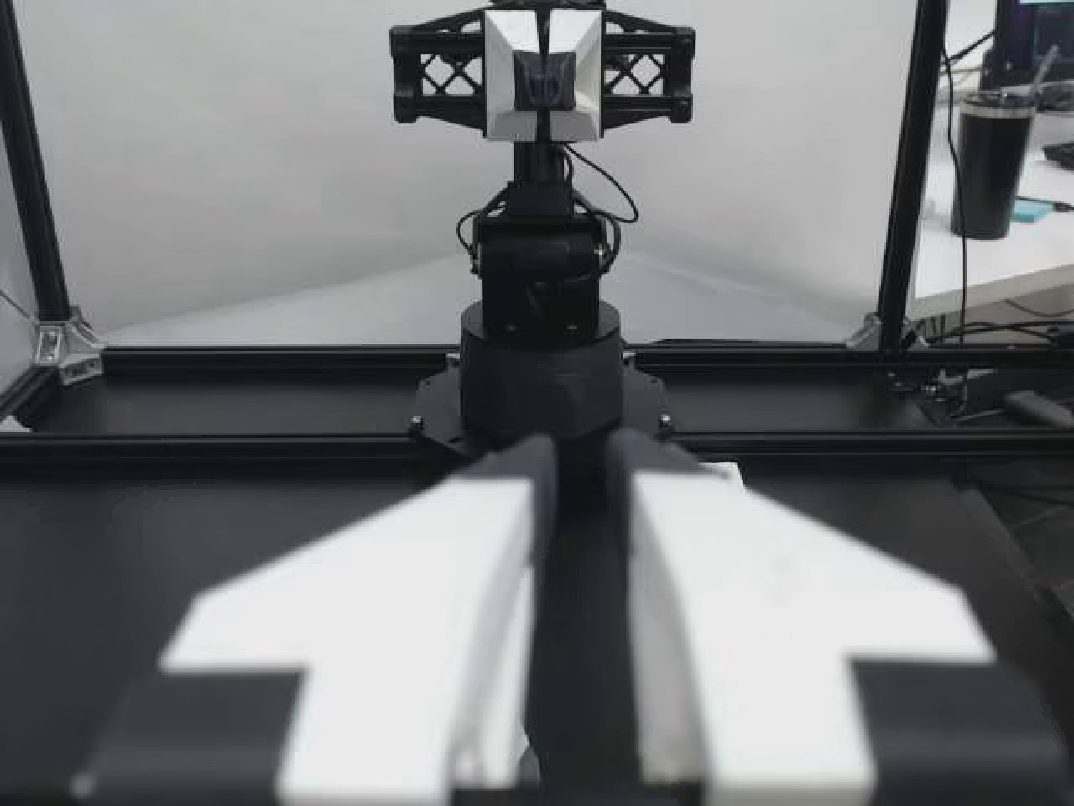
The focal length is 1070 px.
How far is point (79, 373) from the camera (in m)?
0.879
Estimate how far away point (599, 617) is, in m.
0.594
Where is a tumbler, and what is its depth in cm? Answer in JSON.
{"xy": [995, 158], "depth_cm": 116.8}
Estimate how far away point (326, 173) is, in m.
0.945
